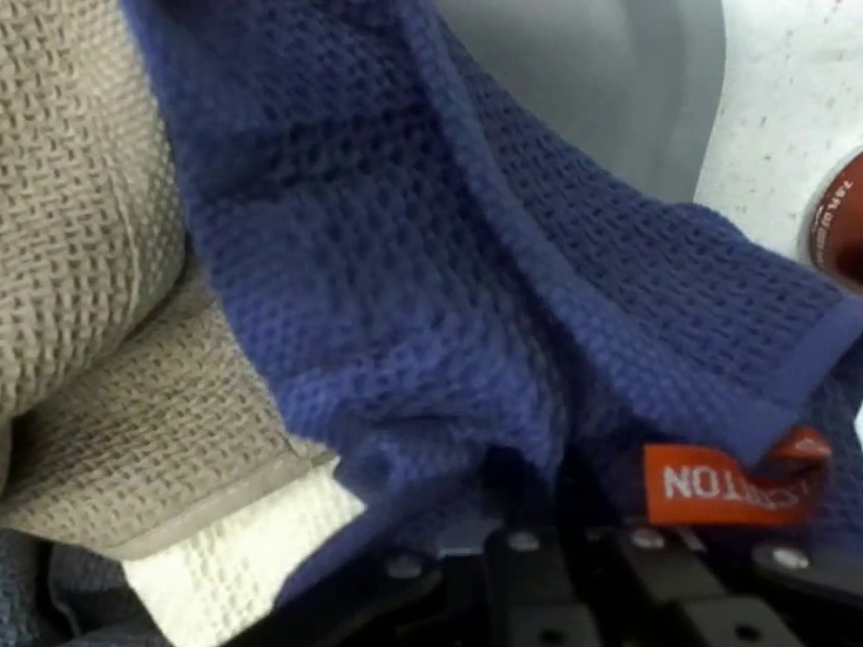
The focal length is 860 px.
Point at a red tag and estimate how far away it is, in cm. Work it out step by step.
Location: (705, 491)
Endpoints: (646, 476), (822, 476)
Span in the image = 822 − 646 = 176 px
True span ≈ 2.9 cm
Distance from the camera = focal length × true span / span in the image = 860 × 2.9 / 176 = 14.2 cm
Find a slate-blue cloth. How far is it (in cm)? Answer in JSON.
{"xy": [480, 303], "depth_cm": 14.0}
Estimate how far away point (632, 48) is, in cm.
24.3
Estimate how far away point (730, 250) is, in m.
0.15
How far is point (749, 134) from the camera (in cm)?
26.5
